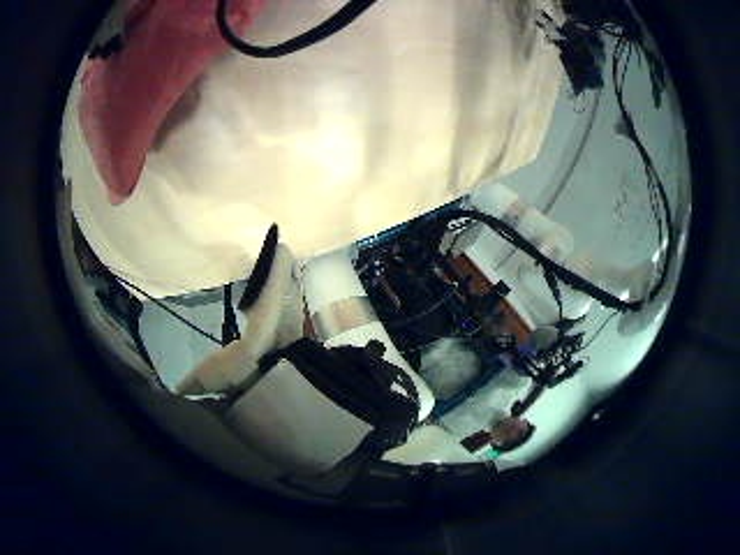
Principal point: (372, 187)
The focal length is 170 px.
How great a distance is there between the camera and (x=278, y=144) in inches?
5.45

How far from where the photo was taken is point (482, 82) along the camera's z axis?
0.199m

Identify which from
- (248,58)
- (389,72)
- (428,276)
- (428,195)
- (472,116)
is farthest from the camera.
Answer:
(428,276)

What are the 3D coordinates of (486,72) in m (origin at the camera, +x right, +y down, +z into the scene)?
(0.163, -0.164, 0.192)

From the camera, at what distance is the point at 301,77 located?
0.116 metres

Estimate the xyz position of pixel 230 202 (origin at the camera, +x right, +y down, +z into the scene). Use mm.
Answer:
(-139, 14, 140)

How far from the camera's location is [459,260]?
58.85 inches

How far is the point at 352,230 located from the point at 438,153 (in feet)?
0.546

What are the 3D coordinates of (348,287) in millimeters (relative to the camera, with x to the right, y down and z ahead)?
(-36, 146, 232)

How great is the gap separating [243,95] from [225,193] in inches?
3.55

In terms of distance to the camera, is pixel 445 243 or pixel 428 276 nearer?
pixel 428 276

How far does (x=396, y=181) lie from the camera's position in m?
0.235

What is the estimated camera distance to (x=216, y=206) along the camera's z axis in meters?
0.134

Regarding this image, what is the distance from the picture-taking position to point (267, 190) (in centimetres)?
15.6

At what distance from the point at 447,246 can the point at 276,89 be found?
1.350 m

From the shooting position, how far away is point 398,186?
0.242 m

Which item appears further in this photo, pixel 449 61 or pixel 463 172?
pixel 463 172

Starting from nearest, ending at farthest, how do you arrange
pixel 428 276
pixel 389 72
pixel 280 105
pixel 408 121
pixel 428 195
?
pixel 280 105 → pixel 389 72 → pixel 408 121 → pixel 428 195 → pixel 428 276

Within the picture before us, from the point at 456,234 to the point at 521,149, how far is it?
85.9 cm

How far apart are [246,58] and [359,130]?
0.117m

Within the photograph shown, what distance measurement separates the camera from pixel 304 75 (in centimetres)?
11.6

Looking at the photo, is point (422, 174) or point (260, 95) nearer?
point (260, 95)

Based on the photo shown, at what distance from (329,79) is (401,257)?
2.225 ft
